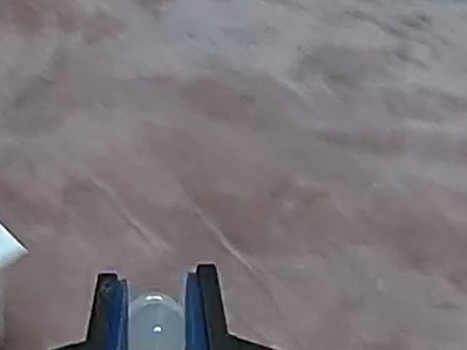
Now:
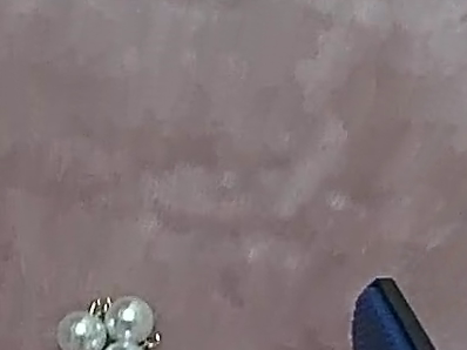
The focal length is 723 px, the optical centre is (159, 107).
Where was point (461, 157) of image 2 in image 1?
out of view
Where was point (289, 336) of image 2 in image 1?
out of view
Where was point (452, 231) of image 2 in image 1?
out of view
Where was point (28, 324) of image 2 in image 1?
out of view
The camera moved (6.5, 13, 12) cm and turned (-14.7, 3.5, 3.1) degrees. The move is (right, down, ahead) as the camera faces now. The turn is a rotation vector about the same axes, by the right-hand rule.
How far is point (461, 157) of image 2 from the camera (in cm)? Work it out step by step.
Same point in image 1: out of view, so can't triangulate
Depth by eye: about 19.7 cm
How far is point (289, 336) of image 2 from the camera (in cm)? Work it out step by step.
Same point in image 1: out of view, so can't triangulate
Depth by eye: about 16.5 cm
